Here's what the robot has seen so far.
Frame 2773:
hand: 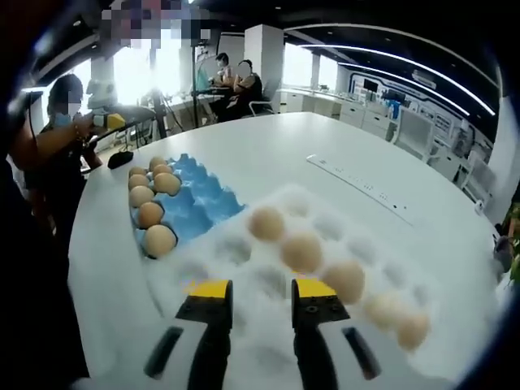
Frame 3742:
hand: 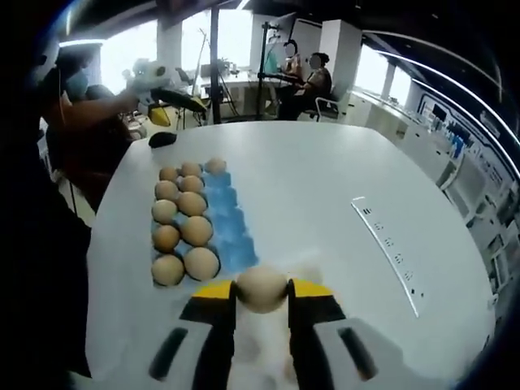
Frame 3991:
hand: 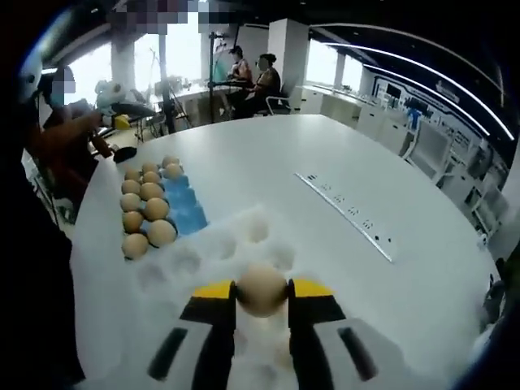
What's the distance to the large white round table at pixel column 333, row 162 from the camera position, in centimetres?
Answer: 45.7 cm.
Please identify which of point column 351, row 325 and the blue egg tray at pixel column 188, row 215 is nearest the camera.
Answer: Point column 351, row 325.
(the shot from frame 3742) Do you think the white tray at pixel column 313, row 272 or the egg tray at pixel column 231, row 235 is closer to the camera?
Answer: The white tray.
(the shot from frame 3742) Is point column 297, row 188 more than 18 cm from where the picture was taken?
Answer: Yes.
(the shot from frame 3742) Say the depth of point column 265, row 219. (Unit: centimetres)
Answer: 29.1 cm.
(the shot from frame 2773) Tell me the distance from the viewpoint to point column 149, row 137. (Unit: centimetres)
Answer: 166.4 cm.
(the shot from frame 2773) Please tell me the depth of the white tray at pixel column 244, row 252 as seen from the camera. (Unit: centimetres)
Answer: 16.6 cm.
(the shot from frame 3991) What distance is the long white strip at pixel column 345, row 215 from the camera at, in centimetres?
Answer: 30.6 cm.
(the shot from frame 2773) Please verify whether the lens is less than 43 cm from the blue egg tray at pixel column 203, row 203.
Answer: Yes.
